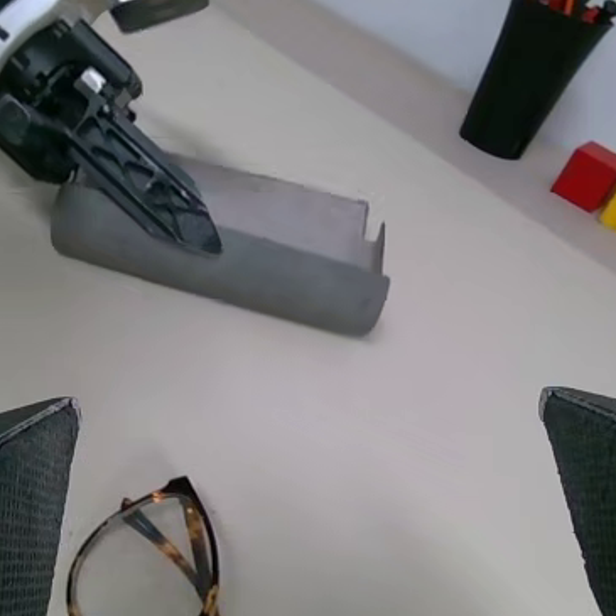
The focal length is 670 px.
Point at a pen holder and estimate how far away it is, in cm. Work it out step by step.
Pixel: (495, 112)
Edges: (504, 157), (561, 14)
Size in pixels = sqrt((561 - 504)^2 + (157 - 14)^2) = 154 px
Real size ≈ 12.2 cm
Distance from the camera = focal length * real size / size in pixels = 670 * 12.2 / 154 = 53.1 cm
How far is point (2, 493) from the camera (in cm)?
7.5
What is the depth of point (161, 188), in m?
0.30
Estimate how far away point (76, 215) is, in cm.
30.7
